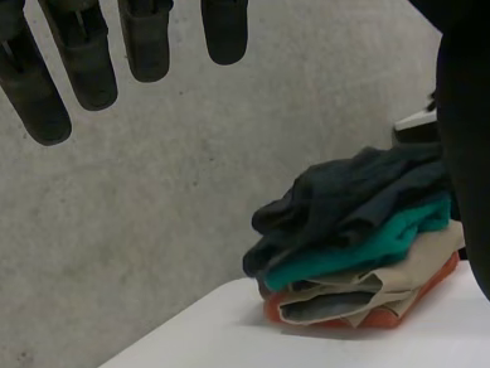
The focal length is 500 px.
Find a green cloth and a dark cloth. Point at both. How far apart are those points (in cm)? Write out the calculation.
Green cloth: pixel (388, 245), depth ≈ 55.8 cm
Dark cloth: pixel (341, 201), depth ≈ 58.2 cm
Gap across the image ≈ 7.1 cm
Depth gap = 58.2 − 55.8 = 2.4 cm
Straight-line distance = √(gap across the image² + depth gap²) = √(7.1² + 2.4²) = 7.5 cm
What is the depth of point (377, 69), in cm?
165.5
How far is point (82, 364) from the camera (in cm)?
76.1
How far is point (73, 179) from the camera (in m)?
0.777
